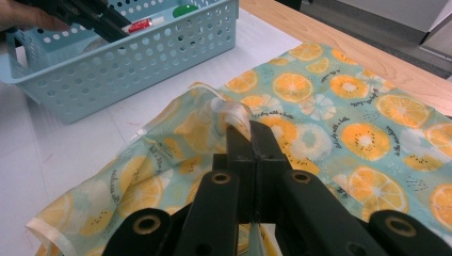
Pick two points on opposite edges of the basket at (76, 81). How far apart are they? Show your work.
Actual size ≈ 26.7 cm
Edges: (16, 86), (237, 14)
Size in the image = √((237 − 16)² + (86 − 14)²) = 232 px
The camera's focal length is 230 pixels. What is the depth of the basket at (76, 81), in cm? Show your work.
Distance = focal length × actual size ÷ size in the image = 230 × 26.7 ÷ 232 = 26.5 cm
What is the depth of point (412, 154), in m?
0.231
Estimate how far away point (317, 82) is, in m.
0.301
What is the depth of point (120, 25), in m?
0.295
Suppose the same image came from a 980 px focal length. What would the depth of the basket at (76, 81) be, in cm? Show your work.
Distance = focal length × actual size ÷ size in the image = 980 × 26.7 ÷ 232 = 112.8 cm
